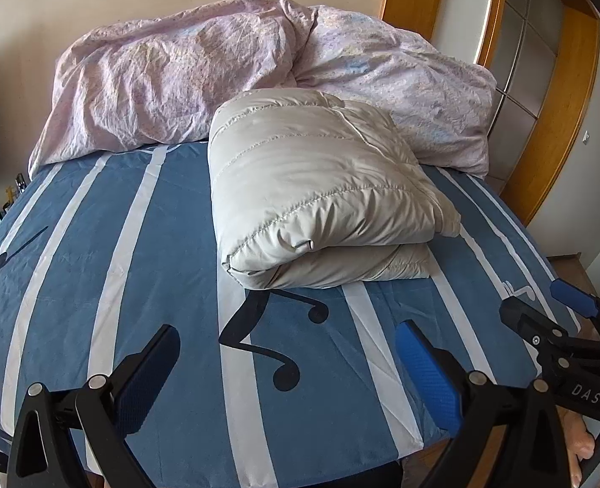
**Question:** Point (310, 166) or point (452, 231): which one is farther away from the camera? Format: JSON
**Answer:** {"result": "point (452, 231)"}

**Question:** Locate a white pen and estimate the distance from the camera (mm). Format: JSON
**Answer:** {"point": null, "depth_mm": null}

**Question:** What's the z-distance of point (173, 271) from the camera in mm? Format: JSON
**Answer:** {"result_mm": 255}

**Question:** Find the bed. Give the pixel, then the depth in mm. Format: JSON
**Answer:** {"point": [120, 238], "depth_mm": 271}

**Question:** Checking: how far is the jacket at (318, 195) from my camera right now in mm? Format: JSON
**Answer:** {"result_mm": 196}

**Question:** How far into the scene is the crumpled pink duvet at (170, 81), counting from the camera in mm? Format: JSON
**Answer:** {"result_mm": 372}

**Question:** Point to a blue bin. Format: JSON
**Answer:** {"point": null}

